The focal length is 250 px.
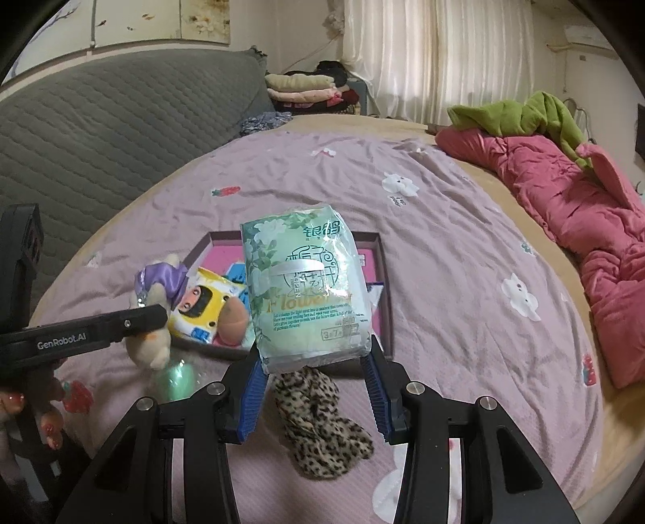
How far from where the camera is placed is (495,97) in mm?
1652

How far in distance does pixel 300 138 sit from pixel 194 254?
725 mm

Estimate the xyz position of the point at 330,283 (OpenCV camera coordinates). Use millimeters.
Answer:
(5, 3, 104)

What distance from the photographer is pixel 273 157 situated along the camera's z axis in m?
0.709

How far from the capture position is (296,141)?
83.2cm

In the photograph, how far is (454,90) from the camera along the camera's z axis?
5.819 feet

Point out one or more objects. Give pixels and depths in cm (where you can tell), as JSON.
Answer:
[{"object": "lilac sheet", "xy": [443, 261], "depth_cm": 35.8}, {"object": "grey headboard", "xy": [100, 120]}, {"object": "leopard-print cloth", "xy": [318, 423], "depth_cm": 18.7}, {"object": "green flower-print tissue pack", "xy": [306, 282], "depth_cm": 10.3}, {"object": "pink floor", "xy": [377, 326], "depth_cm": 27.2}, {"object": "green blanket", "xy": [524, 112]}]

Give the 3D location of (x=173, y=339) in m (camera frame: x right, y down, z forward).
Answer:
(-0.167, 0.074, 0.247)

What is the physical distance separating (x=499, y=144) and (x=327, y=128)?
2.646ft

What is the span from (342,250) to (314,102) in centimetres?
186.4

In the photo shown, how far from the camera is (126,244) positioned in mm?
424

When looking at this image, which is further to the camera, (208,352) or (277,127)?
(277,127)

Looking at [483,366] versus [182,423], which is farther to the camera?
[483,366]

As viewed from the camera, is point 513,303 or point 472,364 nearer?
point 472,364

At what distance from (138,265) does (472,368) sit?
0.551 meters

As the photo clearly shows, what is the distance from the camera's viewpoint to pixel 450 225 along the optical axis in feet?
1.416

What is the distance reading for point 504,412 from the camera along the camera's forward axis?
54 mm

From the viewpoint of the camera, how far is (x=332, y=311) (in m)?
0.100
